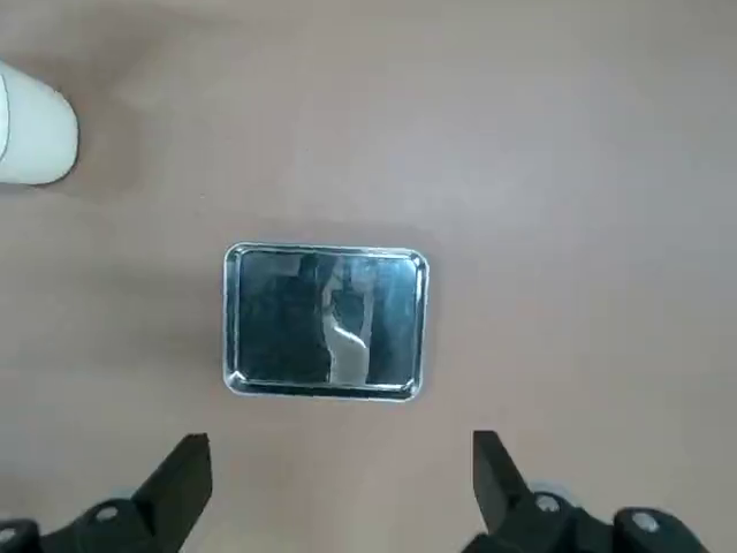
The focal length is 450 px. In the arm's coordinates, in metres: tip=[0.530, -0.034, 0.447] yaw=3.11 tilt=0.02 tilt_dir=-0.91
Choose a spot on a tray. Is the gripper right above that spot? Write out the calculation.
Tray: at (326, 322)
Spot straight below the gripper: (369, 287)
Error right in the picture ≈ -0.058 m
Error up in the picture ≈ -0.046 m
Picture right, in the arm's axes = (cos(yaw), sin(yaw)) = (cos(3.11), sin(3.11)) = (-1.000, 0.032)
Picture up, in the arm's axes = (-sin(yaw), cos(yaw)) = (-0.032, -1.000)
Move = error right · picture right + error up · picture up = -0.058 · (-1.000, 0.032) + (-0.046) · (-0.032, -1.000) = (0.059, 0.044) m
Target = tip + move = (0.530, -0.034) + (0.059, 0.044) = (0.589, 0.010) m
Distance to move = √(0.059² + 0.044²) = 0.074 m
Lined up (within 0.02 m)? 0.074 ≥ 0.02, so no
